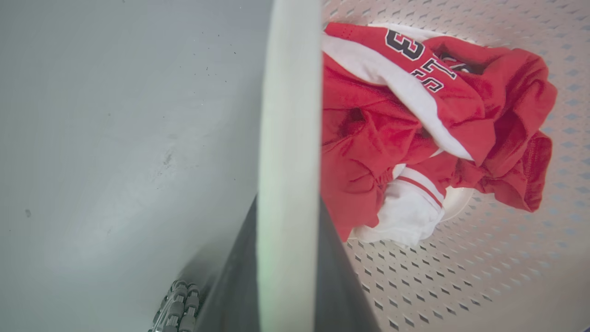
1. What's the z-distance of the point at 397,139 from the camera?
About 6.7 inches.
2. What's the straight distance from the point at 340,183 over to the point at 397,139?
About 2.2 inches.
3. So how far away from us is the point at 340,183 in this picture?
About 6.9 inches.
